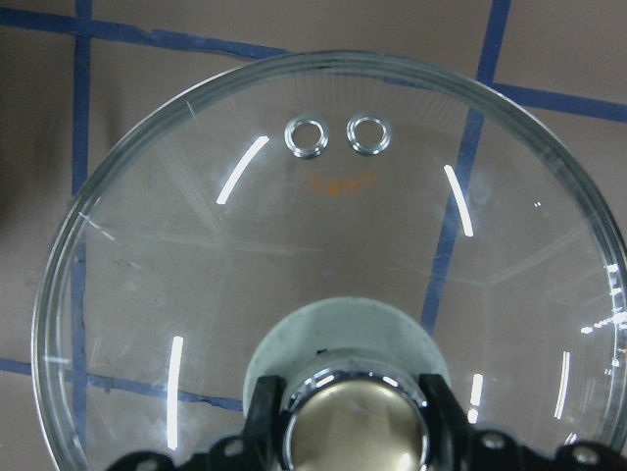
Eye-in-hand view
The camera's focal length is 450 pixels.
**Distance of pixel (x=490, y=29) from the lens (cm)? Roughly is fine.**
25 cm or so.

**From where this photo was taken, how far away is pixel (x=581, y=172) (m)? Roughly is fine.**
Maybe 0.20 m.

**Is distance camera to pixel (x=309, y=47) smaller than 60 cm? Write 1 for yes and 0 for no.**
1

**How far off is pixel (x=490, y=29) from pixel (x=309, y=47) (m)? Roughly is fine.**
roughly 0.10 m

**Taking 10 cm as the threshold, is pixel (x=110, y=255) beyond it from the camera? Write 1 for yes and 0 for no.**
1

